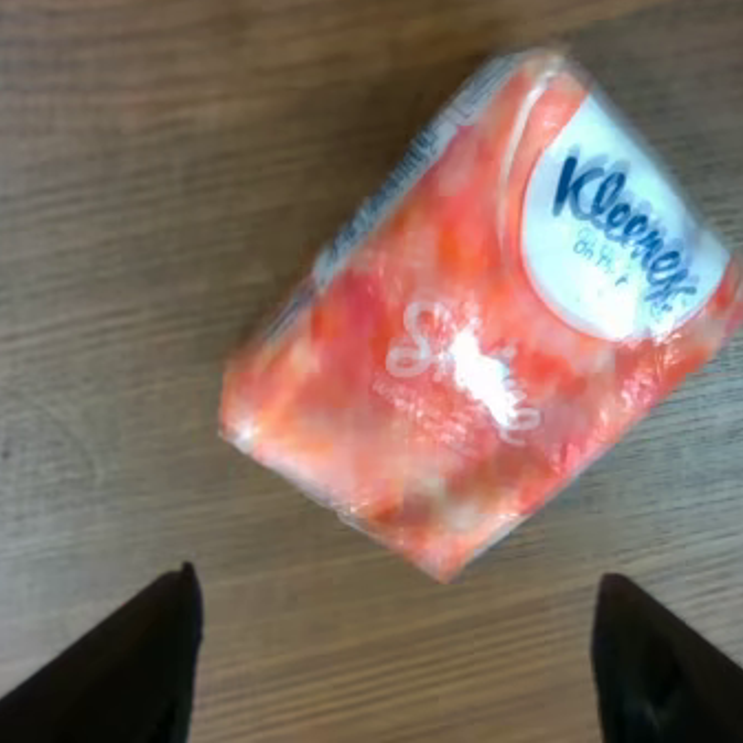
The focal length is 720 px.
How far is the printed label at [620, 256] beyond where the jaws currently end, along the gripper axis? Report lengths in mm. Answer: 25mm
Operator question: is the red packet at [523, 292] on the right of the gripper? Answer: yes
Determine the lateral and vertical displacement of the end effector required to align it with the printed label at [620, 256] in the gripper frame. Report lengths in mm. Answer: 32mm to the right / 40mm up
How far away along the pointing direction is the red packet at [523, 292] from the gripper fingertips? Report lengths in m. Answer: 0.024m
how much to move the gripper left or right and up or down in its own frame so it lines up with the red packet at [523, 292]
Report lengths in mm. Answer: 18mm to the right / 35mm up
